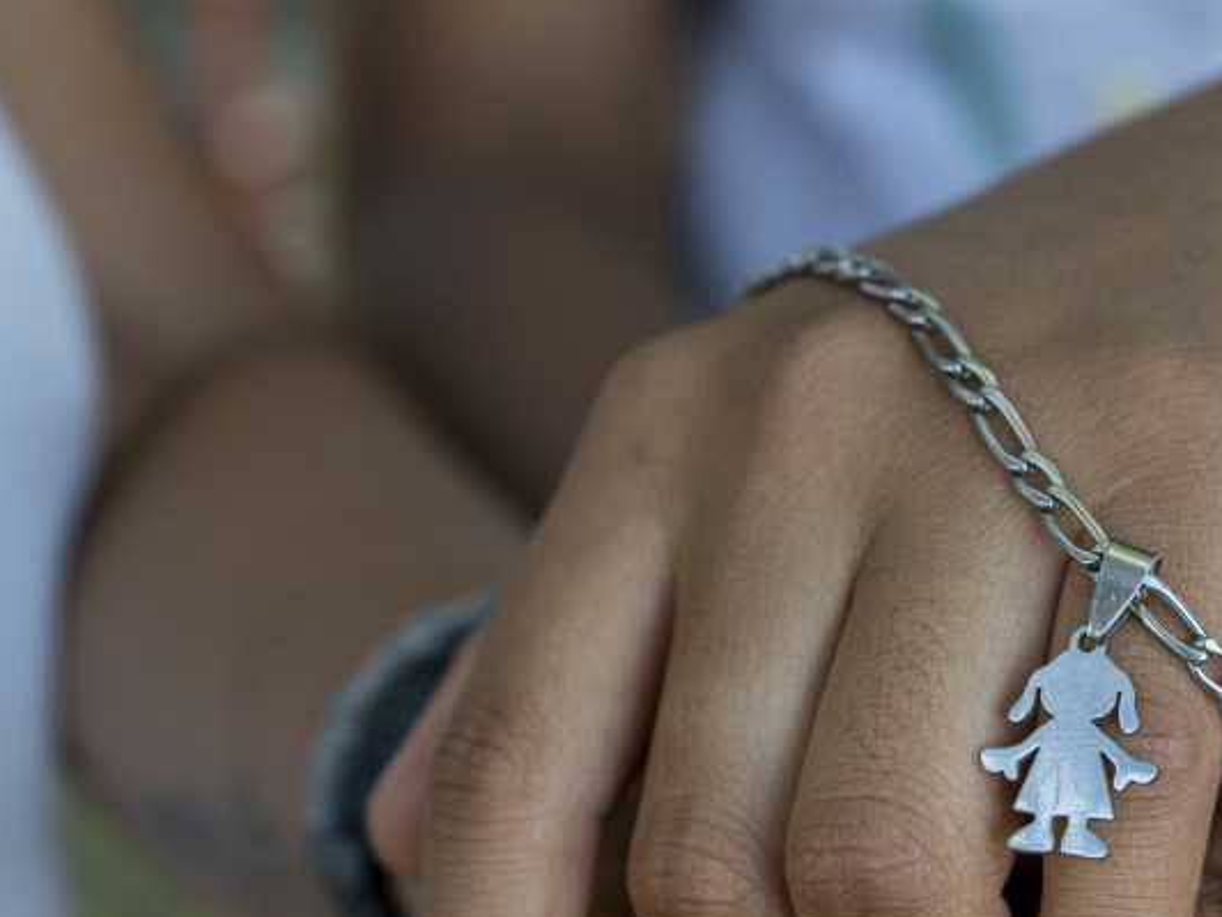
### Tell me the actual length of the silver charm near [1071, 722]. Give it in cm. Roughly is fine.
3 cm

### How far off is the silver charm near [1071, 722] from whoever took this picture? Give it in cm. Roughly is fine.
39 cm

